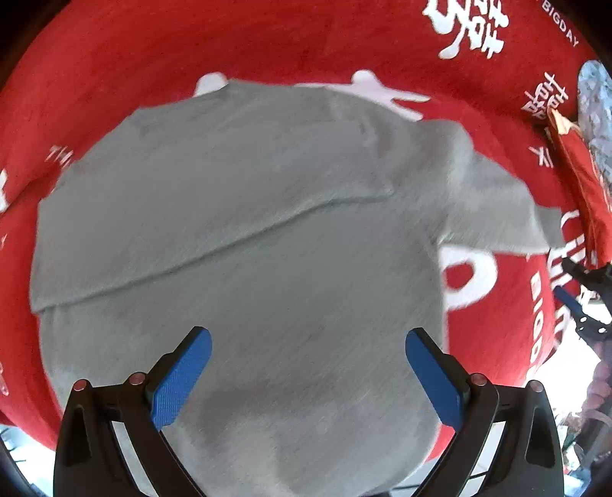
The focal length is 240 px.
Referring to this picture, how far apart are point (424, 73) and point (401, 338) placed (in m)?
0.347

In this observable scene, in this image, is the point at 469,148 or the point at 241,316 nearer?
the point at 241,316

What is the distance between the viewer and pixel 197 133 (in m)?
0.213

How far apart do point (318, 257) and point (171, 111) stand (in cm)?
26.1

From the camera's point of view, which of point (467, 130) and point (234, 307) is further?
point (467, 130)

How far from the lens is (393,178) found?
217 mm

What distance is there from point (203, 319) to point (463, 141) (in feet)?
1.182

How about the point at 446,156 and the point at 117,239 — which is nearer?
the point at 117,239

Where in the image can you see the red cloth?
(267, 46)

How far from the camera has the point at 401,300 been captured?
194mm

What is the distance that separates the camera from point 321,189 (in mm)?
201

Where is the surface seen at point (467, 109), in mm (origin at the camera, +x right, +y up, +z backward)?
(277, 262, -275)

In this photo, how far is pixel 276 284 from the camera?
0.605ft

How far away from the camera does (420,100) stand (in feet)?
0.858

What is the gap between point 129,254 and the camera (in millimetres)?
166

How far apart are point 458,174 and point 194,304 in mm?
313

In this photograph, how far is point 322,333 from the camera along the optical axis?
18.0 cm

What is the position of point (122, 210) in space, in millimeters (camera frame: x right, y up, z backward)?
(-183, 50, -175)
